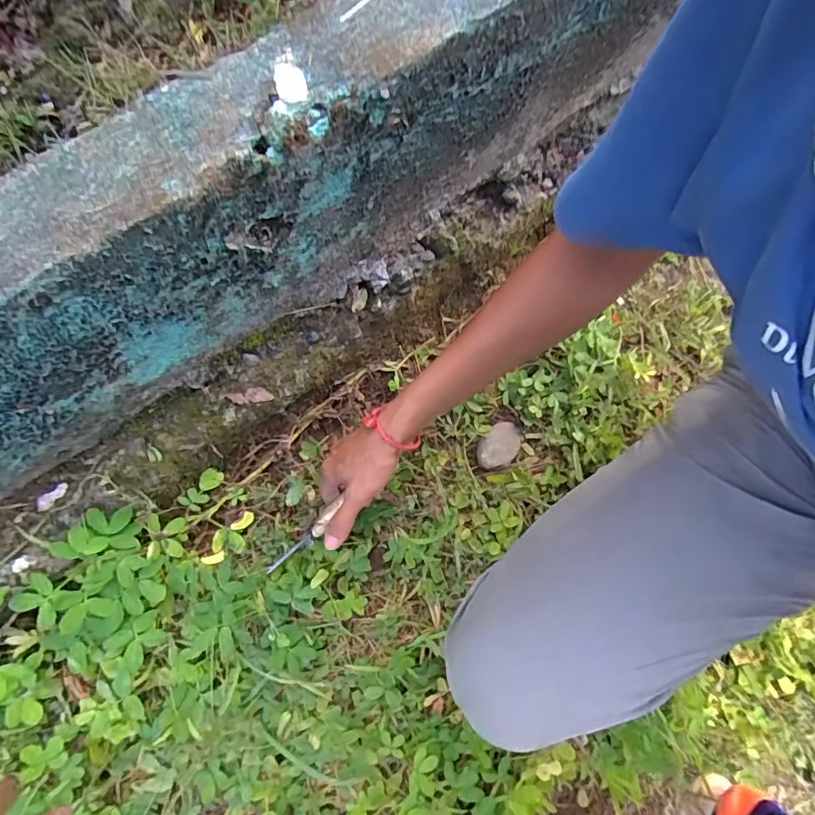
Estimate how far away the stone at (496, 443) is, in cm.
58.7
